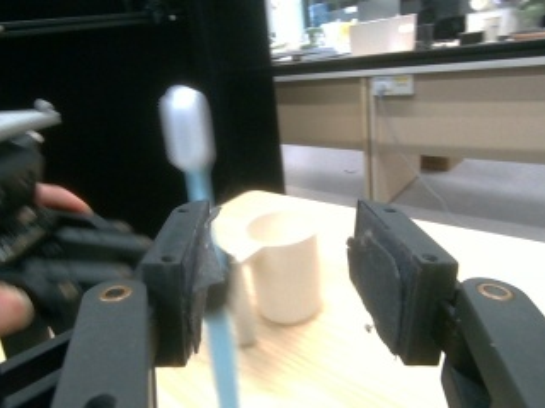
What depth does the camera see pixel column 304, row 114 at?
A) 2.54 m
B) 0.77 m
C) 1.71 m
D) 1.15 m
C) 1.71 m
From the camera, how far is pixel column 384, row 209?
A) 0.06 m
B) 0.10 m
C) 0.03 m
B) 0.10 m
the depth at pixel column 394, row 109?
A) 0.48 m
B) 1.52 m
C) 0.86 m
B) 1.52 m
